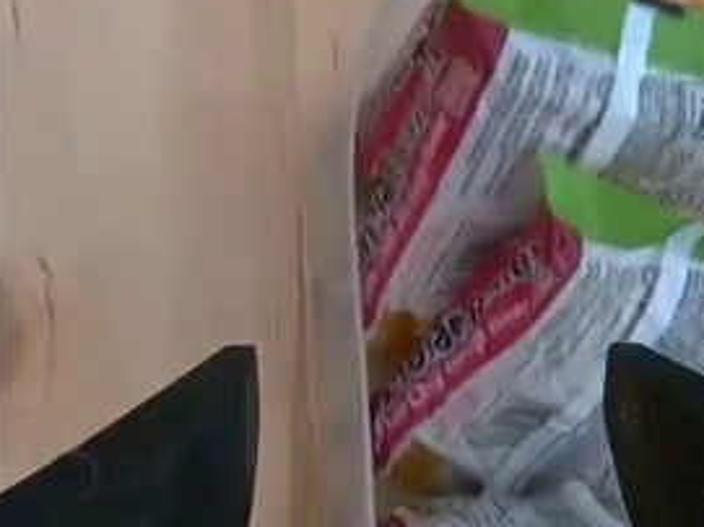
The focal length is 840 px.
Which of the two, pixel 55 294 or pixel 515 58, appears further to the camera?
pixel 55 294

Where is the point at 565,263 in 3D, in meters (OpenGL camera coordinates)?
(0.047, 0.000, -0.184)

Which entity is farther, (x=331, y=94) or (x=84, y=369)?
(x=331, y=94)

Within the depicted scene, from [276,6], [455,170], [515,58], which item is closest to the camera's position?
[515,58]

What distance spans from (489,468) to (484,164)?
3.95 inches

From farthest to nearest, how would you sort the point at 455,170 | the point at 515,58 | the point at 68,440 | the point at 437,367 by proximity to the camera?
the point at 68,440 > the point at 437,367 > the point at 455,170 > the point at 515,58

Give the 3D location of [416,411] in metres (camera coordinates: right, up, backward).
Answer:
(0.018, -0.041, -0.237)

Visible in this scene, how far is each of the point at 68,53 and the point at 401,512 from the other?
169 mm

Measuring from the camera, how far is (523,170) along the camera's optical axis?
0.191 metres

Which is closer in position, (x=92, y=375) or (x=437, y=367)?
(x=437, y=367)

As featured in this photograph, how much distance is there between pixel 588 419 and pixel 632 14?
108 millimetres

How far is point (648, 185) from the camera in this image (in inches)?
7.89

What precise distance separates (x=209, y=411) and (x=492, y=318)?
0.425ft

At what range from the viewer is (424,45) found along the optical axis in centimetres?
18.7

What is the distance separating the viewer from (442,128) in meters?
0.188

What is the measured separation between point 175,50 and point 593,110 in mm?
142

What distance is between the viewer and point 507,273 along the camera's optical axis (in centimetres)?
19.8

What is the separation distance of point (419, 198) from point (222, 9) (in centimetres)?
11.1

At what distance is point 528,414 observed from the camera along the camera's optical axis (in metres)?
0.224

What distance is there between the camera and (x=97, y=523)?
0.204 ft

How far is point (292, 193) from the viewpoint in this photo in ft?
0.903

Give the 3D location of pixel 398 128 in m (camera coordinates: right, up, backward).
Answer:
(0.012, 0.034, -0.209)

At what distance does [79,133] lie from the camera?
0.255m
